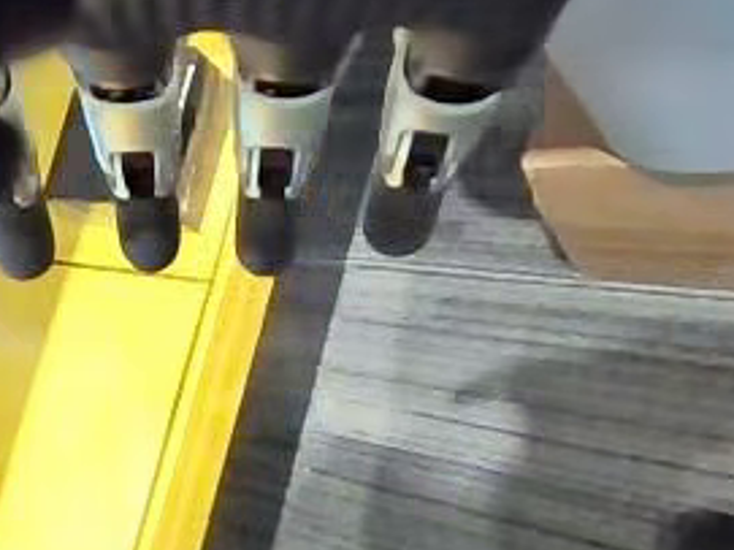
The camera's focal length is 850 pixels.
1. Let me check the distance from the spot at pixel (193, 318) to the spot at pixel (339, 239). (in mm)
257 millimeters
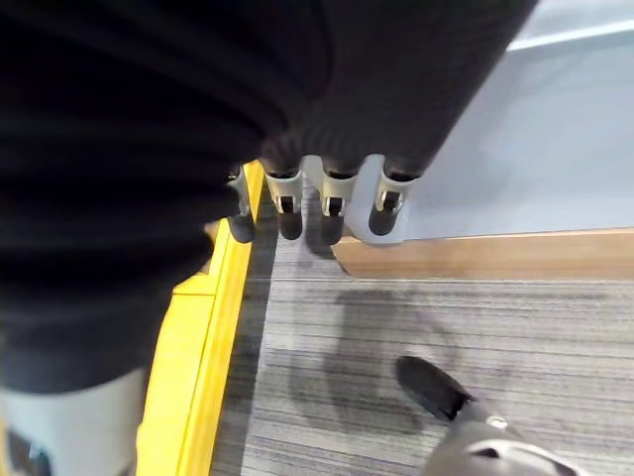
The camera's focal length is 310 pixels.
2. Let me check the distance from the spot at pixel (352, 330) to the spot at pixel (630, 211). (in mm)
420 millimeters
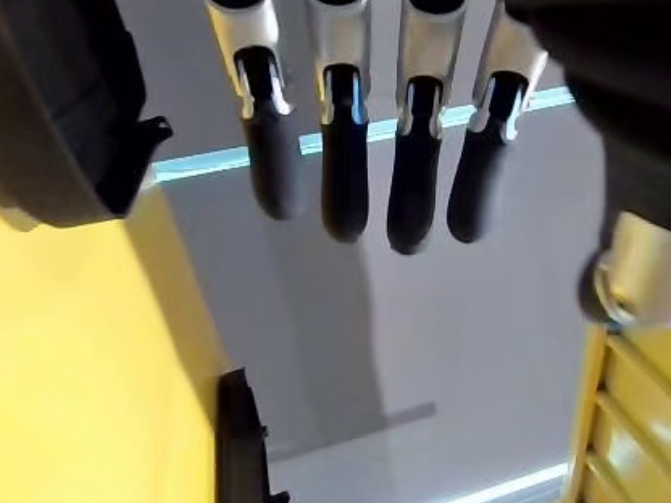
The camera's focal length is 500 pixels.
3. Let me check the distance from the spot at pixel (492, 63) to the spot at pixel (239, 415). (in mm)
561 millimeters
